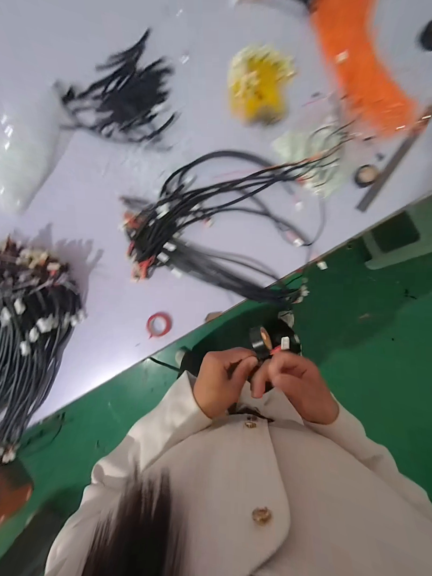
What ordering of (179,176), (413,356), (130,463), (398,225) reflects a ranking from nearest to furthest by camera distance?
1. (130,463)
2. (179,176)
3. (398,225)
4. (413,356)

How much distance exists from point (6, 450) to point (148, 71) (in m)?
1.084

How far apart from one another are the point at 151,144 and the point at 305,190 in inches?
16.43

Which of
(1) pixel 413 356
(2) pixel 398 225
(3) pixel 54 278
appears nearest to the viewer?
(3) pixel 54 278

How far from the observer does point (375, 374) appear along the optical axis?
1971 millimetres

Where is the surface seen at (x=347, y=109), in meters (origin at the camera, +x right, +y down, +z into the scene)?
(0.313, -0.428, 0.517)

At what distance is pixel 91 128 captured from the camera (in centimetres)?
58.7

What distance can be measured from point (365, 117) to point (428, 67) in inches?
21.17

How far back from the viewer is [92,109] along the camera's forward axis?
584mm

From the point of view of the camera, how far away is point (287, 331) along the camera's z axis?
1.204m

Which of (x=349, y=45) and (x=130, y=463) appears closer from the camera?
(x=130, y=463)

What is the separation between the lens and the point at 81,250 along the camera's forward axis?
580 mm

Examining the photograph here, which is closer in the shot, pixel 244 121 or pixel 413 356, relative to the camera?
pixel 244 121

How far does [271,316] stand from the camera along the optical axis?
1238mm

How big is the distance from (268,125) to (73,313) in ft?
2.317

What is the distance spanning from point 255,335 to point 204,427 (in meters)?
0.144

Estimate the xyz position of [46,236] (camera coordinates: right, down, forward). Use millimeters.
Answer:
(-470, -143, 598)

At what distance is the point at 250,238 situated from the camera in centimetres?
57.5

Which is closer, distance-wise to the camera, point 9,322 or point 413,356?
point 9,322

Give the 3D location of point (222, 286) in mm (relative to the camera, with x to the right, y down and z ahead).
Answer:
(17, -4, 548)

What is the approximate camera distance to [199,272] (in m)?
0.551

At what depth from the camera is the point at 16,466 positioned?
4.418 ft

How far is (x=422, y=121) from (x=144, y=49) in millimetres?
725
